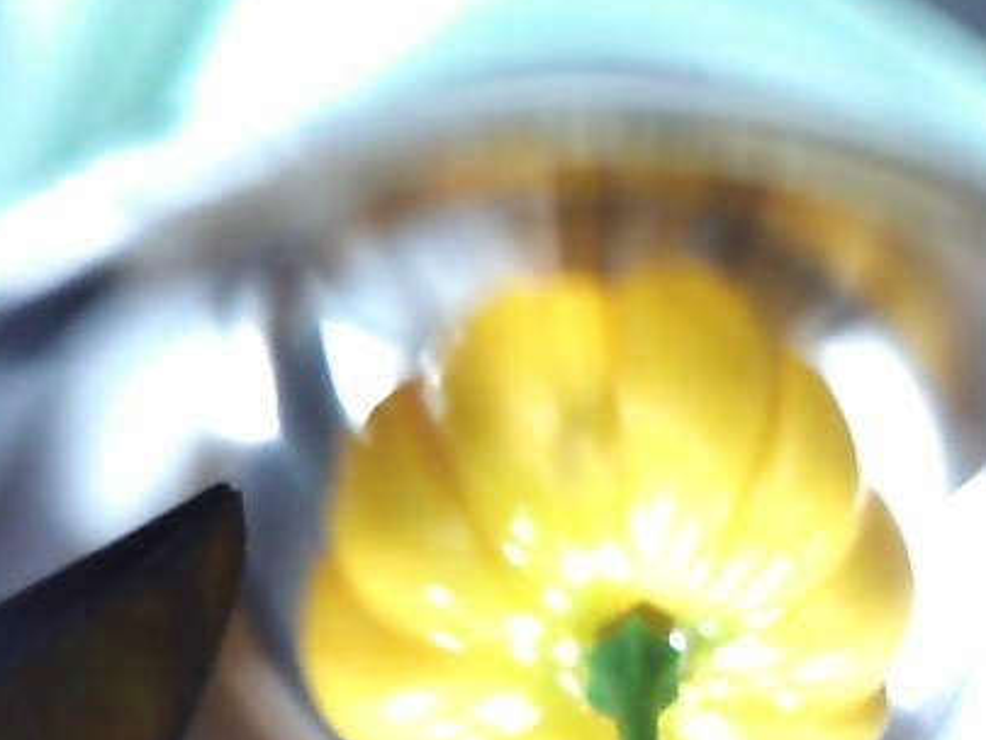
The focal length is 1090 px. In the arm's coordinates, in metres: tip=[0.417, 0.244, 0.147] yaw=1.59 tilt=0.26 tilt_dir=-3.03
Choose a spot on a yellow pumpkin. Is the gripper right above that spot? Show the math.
Yellow pumpkin: pixel (617, 582)
Spot straight below the gripper: (640, 495)
Offset right in the picture ≈ -0.003 m
Offset up in the picture ≈ -0.011 m
Picture right, in the arm's axes = (cos(yaw), sin(yaw)) = (cos(1.59), sin(1.59)) = (-0.019, 1.000)
Picture up, in the arm's axes = (-sin(yaw), cos(yaw)) = (-1.000, -0.019)
Move = offset right * picture right + offset up * picture up = -0.003 * (-0.019, 1.000) + (-0.011) * (-1.000, -0.019) = (0.011, -0.003) m
New position = tip + move = (0.417, 0.244) + (0.011, -0.003) = (0.428, 0.241) m
Length of the move = sqrt(0.011^2 + (-0.003)^2) = 0.011 m
Lined up (within 0.02 m)? 0.011 < 0.02, so yes
